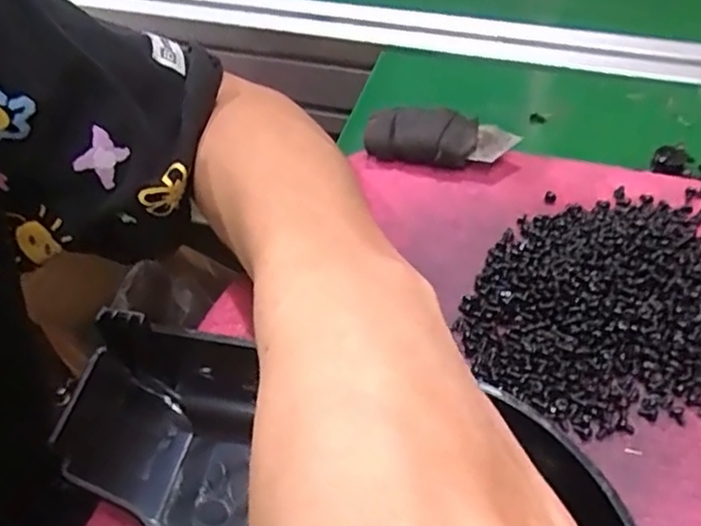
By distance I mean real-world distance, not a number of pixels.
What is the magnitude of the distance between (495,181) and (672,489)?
15.6 centimetres

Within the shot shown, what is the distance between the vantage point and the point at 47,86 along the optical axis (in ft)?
0.872

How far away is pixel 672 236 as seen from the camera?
0.929 ft

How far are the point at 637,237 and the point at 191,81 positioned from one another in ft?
0.702

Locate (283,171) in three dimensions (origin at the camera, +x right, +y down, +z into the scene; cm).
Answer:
(-2.4, -3.4, 24.3)

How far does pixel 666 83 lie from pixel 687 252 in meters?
0.135

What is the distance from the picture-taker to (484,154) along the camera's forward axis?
1.042 ft

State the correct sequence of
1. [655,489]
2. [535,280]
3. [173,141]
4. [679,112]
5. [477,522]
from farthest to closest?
[679,112] > [173,141] > [535,280] > [655,489] > [477,522]

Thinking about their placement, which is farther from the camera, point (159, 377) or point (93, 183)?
point (93, 183)

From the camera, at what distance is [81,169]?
0.291 m

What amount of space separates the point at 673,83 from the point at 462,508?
32.0 centimetres

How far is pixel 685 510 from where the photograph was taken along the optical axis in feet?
0.727

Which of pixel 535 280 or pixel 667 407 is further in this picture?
pixel 535 280

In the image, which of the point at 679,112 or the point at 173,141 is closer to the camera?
the point at 173,141

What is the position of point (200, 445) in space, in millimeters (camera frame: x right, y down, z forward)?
(-54, 66, 241)

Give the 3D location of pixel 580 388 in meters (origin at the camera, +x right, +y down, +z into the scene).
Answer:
(0.086, 0.047, 0.248)

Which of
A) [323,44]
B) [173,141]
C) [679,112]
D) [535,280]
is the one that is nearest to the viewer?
[535,280]

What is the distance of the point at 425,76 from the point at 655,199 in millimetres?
164

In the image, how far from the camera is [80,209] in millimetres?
302

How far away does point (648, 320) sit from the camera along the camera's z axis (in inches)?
10.10

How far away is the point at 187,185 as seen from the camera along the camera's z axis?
1.004ft

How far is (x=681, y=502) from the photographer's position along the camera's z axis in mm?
223

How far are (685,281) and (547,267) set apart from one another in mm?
55
